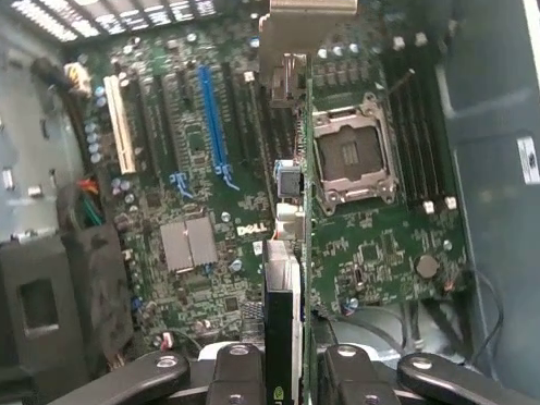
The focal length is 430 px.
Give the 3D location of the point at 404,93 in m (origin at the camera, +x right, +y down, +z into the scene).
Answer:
(0.122, -0.100, 0.386)

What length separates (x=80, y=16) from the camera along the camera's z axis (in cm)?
32.5

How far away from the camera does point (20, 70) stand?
30.1 centimetres

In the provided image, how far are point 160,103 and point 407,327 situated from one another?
0.310 metres

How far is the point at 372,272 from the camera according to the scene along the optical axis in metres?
0.396

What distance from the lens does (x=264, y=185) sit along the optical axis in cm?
38.8

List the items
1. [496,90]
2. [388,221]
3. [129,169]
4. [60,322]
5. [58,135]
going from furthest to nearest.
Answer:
[388,221] > [129,169] > [58,135] > [496,90] > [60,322]

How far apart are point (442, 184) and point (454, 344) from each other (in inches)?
6.10

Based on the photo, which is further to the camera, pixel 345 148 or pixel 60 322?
pixel 345 148

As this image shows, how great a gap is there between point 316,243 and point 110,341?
7.41 inches

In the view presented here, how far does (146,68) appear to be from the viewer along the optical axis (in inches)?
14.95

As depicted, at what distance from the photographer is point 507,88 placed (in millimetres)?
288

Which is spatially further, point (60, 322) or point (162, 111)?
point (162, 111)

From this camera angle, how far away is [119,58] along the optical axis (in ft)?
1.244

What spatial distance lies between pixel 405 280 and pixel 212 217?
18.6 cm

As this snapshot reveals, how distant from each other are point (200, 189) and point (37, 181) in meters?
0.135

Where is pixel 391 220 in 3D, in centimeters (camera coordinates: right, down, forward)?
(11.1, 1.6, 39.4)

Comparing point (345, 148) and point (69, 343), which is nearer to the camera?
point (69, 343)

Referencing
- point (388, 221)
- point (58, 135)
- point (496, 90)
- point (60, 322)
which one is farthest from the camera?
point (388, 221)

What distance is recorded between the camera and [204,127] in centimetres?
38.4

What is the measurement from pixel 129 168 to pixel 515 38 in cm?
30.5

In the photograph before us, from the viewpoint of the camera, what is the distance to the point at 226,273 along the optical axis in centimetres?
39.2

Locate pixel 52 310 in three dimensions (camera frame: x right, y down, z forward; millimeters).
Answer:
(-133, 66, 261)
